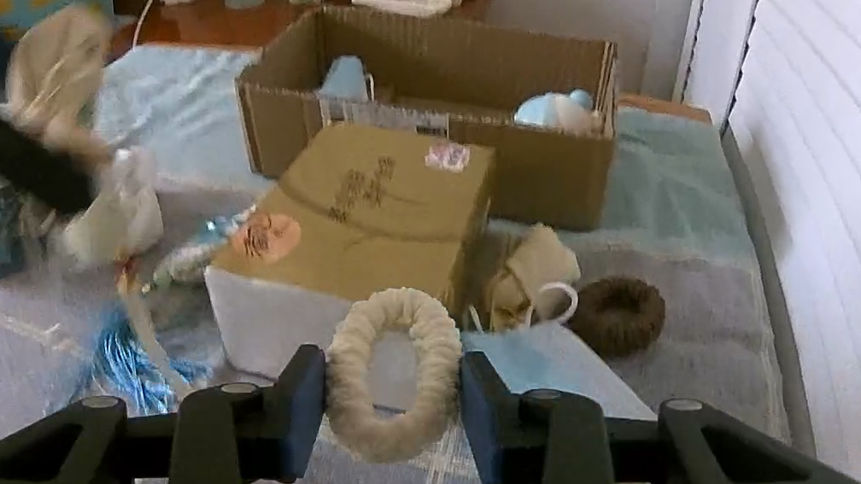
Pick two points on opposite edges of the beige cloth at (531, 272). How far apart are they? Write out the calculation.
Actual span ≈ 4.7 cm
Endpoints: (488, 307), (565, 246)
Span in pixels = √((565 − 488)² + (307 − 246)²) = 98 px
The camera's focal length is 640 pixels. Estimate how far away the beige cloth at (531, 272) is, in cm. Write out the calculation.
Depth = focal length × actual span / span in pixels = 640 × 4.7 / 98 = 30.7 cm
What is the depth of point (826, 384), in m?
0.245
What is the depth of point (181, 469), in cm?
7.0
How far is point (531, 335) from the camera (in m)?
0.245
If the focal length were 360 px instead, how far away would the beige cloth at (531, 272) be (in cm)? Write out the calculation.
Depth = focal length × actual span / span in pixels = 360 × 4.7 / 98 = 17.3 cm
